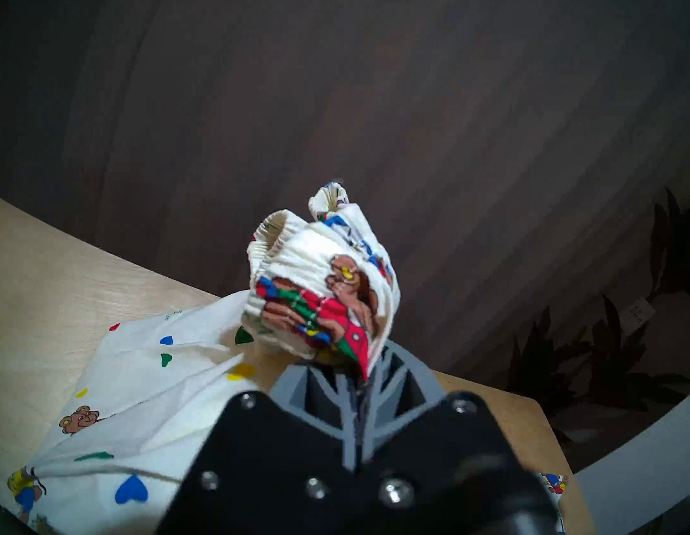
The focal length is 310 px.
- the surface at <574, 451> / the surface at <311, 278> distance: 149 centimeters
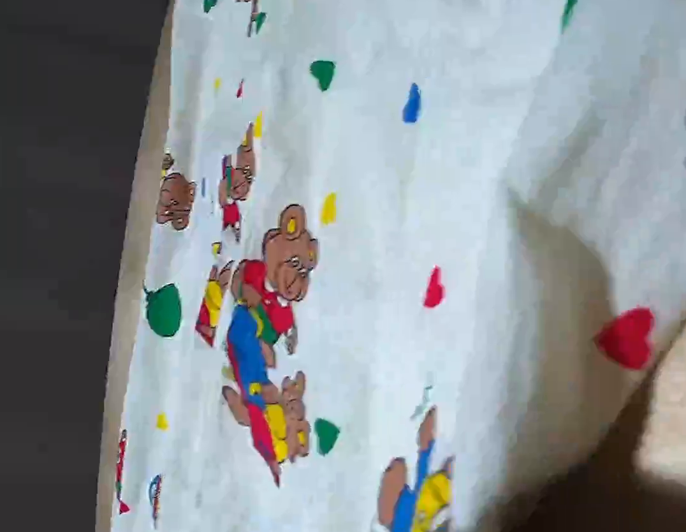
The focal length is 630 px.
- the surface at <106, 199> / the surface at <684, 280> distance: 104 centimeters
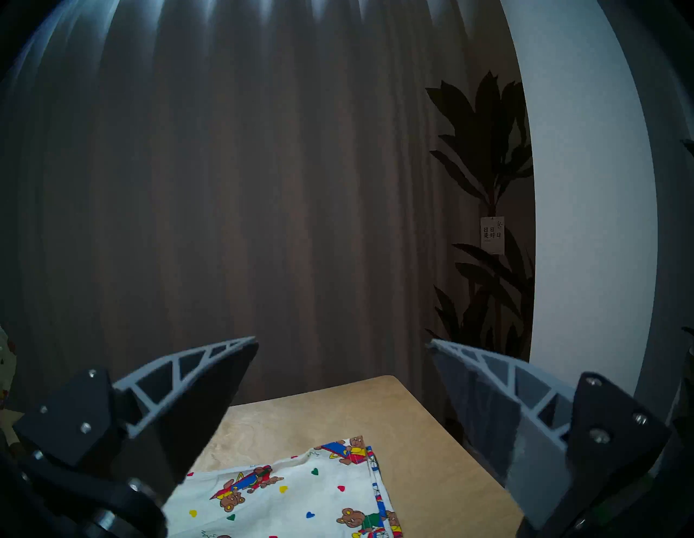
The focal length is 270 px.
- the surface at <262, 375> / the surface at <583, 159> distance: 109 centimeters
